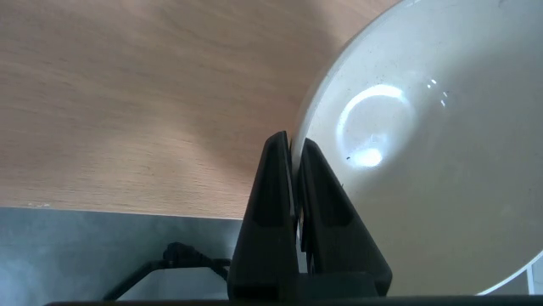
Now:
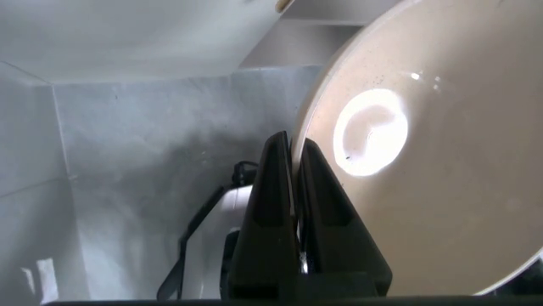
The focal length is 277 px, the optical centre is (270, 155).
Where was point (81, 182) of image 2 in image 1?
[0, 249]
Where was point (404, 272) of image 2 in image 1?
out of view
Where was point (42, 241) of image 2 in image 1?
out of view
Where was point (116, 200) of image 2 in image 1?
[33, 272]
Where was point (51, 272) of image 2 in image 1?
out of view
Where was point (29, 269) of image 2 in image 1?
out of view
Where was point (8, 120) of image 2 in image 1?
out of view
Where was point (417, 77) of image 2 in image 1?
moved
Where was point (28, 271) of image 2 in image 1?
out of view
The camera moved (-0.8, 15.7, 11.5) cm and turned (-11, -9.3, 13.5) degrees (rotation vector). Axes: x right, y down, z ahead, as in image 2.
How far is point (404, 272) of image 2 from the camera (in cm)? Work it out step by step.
Match in image 1: out of view, so can't triangulate
Depth by eye ~ 15.4 cm
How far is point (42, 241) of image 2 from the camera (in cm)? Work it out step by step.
Match in image 1: out of view, so can't triangulate
Depth by eye ~ 53.7 cm
